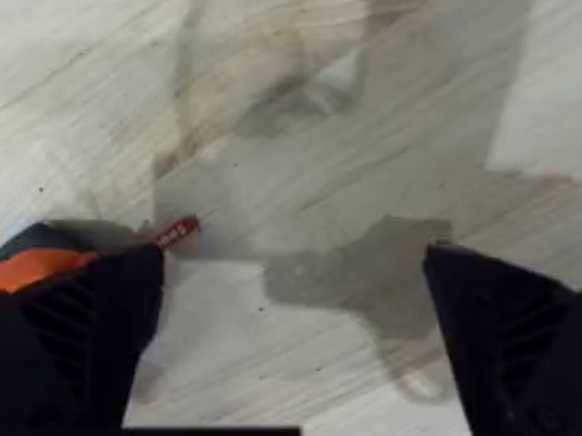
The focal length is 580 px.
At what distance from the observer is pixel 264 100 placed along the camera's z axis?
9.50 inches

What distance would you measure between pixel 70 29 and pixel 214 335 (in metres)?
0.152

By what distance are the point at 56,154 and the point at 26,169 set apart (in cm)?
1.8

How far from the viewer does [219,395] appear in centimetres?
28.7

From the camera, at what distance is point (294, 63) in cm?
23.5

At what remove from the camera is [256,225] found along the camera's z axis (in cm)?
25.8

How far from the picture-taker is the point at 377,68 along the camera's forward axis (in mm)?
230

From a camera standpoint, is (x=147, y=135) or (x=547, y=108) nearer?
(x=547, y=108)

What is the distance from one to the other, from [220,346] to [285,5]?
0.518 ft

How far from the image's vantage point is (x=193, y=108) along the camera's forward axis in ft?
0.812

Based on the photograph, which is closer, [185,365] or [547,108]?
[547,108]

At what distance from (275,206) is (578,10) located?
13.9 cm

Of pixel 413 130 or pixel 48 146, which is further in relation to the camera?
pixel 48 146

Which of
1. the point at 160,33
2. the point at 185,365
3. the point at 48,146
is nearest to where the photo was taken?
the point at 160,33

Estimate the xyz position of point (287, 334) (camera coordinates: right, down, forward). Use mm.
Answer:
(-2, 54, 271)

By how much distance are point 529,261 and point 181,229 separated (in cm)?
15.1

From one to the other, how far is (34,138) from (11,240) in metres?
0.051

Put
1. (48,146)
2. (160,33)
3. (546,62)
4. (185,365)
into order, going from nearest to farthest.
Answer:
(546,62) < (160,33) < (48,146) < (185,365)

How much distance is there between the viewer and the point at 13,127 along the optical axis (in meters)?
0.264

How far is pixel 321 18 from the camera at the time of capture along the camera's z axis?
0.228 metres

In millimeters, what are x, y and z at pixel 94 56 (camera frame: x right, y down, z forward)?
(-84, -70, 248)

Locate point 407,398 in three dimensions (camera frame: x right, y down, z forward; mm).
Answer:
(54, 85, 270)

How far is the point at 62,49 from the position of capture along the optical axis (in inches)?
9.83
